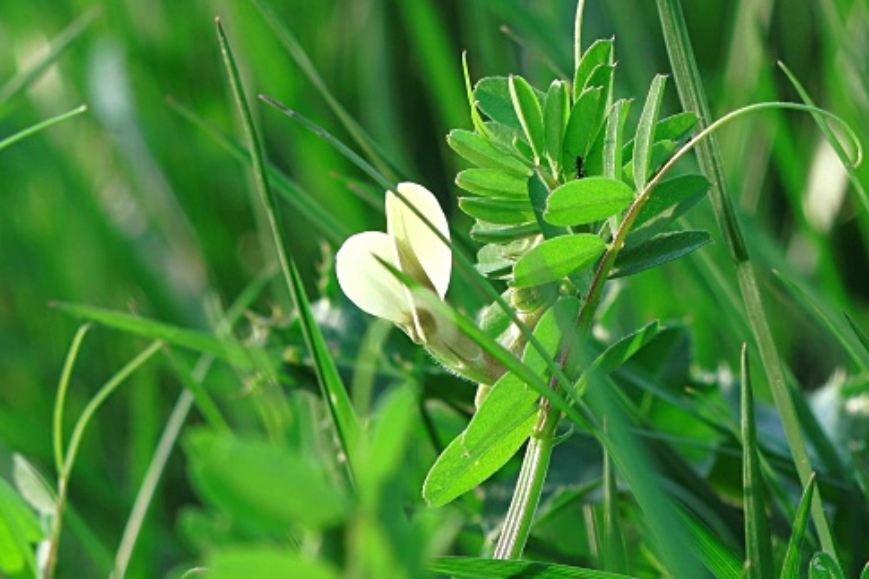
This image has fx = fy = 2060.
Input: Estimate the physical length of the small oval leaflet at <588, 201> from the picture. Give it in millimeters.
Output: 12 millimetres
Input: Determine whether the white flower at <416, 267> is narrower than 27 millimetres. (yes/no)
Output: yes
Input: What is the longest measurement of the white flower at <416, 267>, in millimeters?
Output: 28 millimetres
